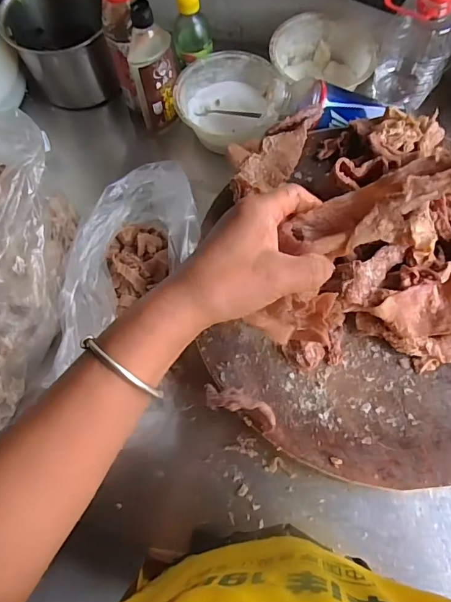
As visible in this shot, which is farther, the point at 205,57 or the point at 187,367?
the point at 205,57

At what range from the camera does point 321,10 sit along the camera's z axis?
2.276ft

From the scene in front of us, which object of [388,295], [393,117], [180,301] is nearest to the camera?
[180,301]

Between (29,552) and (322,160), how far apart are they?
53.1 centimetres

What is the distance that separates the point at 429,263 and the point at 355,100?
292mm

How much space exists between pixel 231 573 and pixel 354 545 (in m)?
0.282

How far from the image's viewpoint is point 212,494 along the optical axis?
1.702 ft

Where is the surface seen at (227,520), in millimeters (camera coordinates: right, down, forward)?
(3, 253, 504)

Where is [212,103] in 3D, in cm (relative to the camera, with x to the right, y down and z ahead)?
(-2.0, -31.5, 69.3)

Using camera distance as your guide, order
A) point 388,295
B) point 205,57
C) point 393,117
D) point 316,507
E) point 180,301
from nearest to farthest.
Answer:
point 180,301, point 388,295, point 316,507, point 393,117, point 205,57

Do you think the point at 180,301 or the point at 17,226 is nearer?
the point at 180,301

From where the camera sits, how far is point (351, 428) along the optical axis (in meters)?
0.464

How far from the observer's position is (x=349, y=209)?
291 mm

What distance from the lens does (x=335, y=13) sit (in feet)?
2.252

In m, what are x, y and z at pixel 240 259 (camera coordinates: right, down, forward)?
(0.009, -0.025, 0.261)

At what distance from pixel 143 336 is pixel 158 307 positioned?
0.019m

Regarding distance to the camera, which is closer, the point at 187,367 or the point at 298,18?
the point at 187,367

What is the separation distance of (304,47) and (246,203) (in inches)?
23.28

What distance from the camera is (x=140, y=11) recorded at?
0.552m

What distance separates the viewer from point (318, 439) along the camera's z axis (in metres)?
0.459

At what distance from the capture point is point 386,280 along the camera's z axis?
462 millimetres

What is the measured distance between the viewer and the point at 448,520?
1.643 feet

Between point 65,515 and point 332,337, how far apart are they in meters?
0.332
